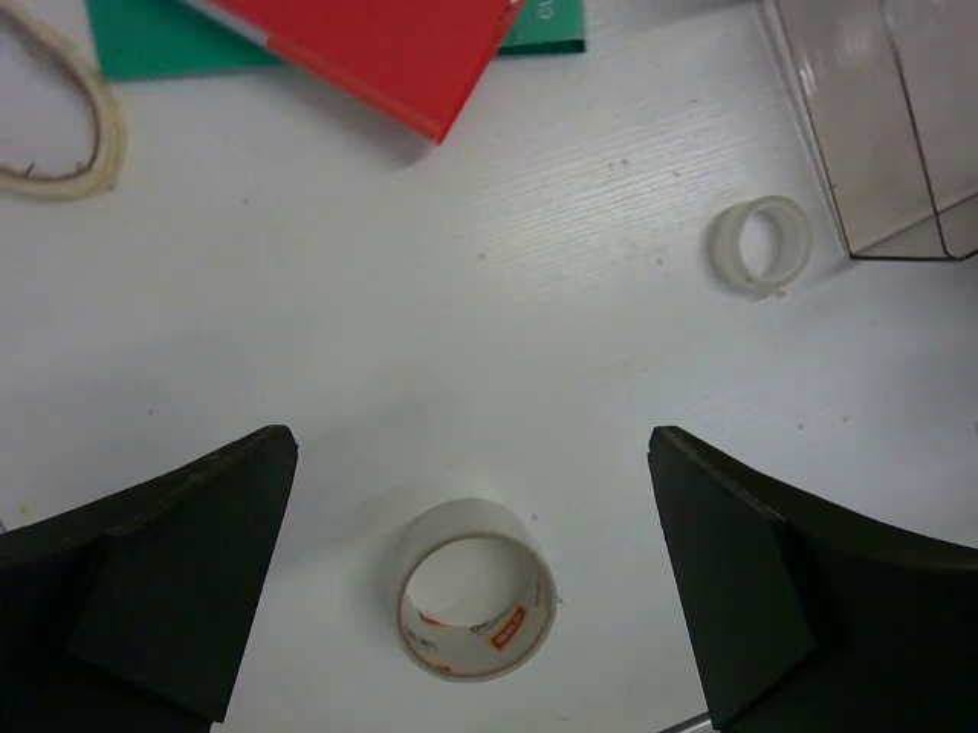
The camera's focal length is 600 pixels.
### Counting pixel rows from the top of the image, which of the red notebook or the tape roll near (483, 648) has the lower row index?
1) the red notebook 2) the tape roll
1) the red notebook

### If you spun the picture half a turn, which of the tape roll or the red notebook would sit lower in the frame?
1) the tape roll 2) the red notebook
2) the red notebook

